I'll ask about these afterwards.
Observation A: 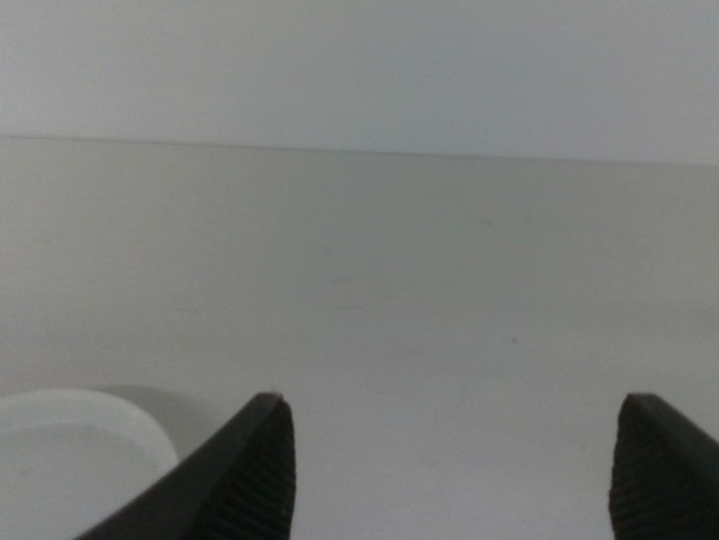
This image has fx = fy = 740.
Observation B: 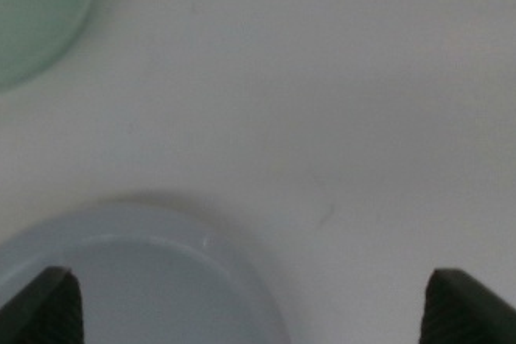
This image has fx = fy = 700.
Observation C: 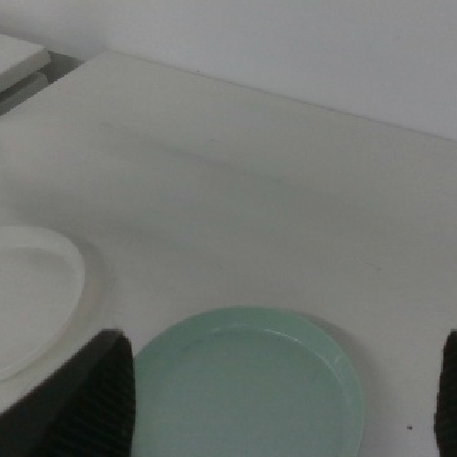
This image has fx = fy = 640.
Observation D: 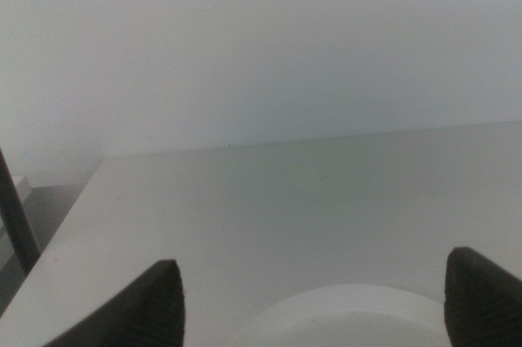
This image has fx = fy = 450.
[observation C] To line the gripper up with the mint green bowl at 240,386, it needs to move 1.9 cm left.
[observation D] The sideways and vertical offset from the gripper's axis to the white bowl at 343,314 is 2.8 cm right and 15.6 cm down.
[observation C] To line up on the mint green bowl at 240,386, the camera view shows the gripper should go down.
